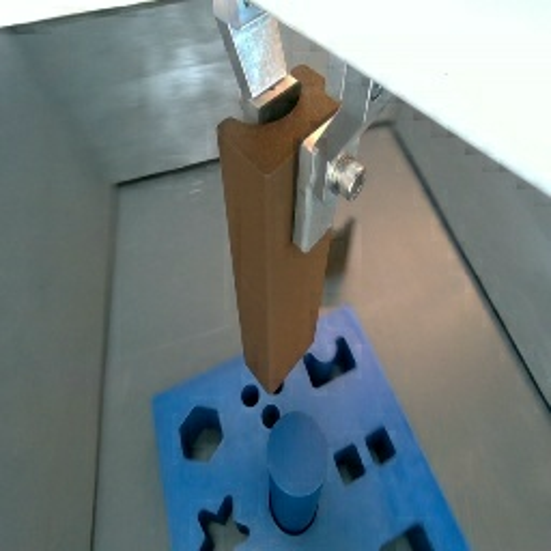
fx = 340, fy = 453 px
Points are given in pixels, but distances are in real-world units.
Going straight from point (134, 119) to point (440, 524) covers 57.6 cm.
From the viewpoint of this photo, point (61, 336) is 38.4 cm away.
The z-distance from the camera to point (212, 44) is 56.1 cm.
